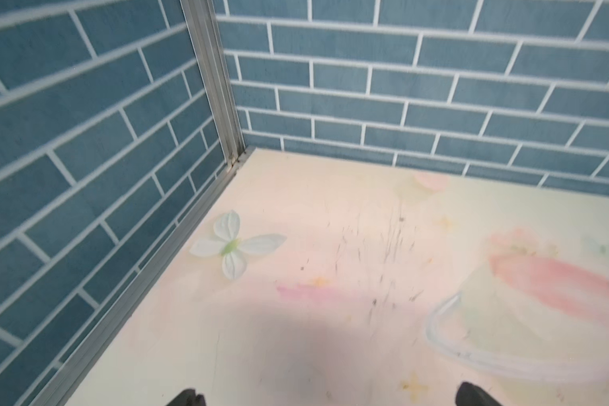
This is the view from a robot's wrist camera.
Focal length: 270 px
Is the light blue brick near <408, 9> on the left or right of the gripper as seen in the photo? Going by the photo, right.
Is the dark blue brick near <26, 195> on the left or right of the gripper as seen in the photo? Going by the photo, left.
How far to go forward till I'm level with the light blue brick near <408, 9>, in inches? 14.1 in ahead.
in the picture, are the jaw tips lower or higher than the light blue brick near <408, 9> The jaw tips are lower in the picture.
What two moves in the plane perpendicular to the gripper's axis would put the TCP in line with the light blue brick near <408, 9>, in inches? The gripper should go 3.9 in to the right and 7.0 in up.
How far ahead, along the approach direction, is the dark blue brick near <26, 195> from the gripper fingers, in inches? Approximately 6.4 in.
